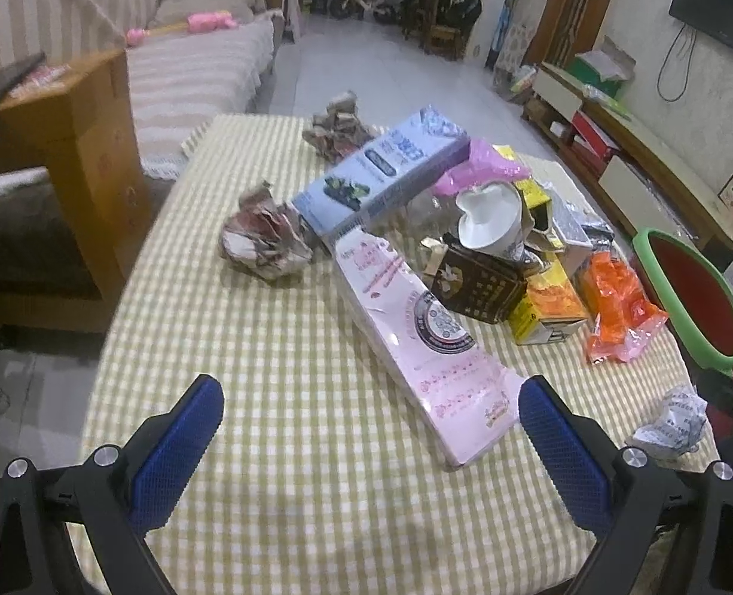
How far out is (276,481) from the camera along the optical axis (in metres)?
0.19

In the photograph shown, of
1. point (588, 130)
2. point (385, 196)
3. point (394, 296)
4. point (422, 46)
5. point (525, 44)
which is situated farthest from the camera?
point (422, 46)

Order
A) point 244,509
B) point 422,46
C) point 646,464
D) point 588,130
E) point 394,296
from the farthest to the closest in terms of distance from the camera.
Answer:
point 422,46
point 588,130
point 394,296
point 244,509
point 646,464

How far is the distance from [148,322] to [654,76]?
2288 millimetres

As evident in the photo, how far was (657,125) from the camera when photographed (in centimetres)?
130.5

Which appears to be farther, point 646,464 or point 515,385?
point 515,385

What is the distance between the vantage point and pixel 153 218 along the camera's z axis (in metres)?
0.38

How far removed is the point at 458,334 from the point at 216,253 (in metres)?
0.20

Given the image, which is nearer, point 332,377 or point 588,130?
point 332,377

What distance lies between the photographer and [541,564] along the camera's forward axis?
166 millimetres

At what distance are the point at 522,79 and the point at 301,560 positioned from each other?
8.871 feet

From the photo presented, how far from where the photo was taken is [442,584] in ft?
0.52

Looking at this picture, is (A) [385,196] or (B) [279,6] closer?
(A) [385,196]

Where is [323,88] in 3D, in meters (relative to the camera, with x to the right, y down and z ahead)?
(-0.231, -1.104, 1.712)

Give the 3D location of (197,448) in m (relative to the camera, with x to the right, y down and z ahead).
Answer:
(-0.046, 0.042, 0.087)

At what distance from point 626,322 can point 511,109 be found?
2295 mm

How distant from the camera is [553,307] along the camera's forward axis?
26.5 centimetres

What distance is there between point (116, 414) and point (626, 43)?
8.356ft

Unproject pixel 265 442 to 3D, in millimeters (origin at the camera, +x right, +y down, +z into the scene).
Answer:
(-60, 86, 200)

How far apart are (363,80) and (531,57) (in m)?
1.46

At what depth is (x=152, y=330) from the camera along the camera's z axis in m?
0.23

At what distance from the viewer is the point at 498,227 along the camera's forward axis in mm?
223

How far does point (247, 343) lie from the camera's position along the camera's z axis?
9.49 inches
